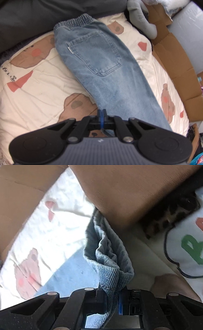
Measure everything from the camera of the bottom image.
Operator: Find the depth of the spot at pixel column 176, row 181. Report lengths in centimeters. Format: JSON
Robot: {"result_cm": 17.9}
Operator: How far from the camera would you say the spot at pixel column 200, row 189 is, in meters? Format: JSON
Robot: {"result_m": 0.203}
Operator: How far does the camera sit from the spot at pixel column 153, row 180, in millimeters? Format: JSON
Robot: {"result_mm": 191}
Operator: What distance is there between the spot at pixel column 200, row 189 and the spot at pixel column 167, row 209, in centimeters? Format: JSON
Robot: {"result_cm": 6.2}
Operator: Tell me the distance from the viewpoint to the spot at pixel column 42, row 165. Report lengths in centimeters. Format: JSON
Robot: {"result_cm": 44.7}
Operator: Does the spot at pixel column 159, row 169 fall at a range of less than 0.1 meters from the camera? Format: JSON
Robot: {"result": false}
